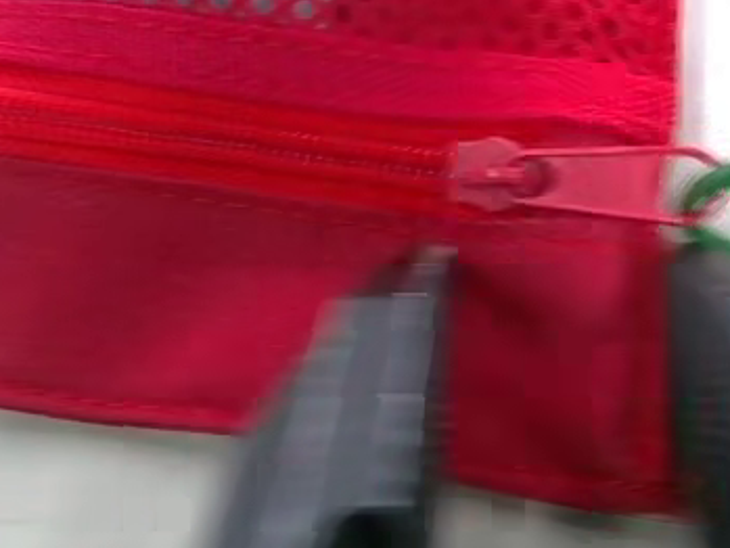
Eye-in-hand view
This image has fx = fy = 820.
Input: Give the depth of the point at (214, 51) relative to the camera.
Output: 10.5 cm.
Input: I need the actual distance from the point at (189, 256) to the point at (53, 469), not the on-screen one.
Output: 3.1 cm.
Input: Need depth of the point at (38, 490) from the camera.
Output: 10.7 cm.
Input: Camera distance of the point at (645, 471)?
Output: 8.6 cm.
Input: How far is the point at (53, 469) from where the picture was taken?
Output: 10.6 cm.
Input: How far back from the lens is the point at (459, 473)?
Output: 9.2 cm.
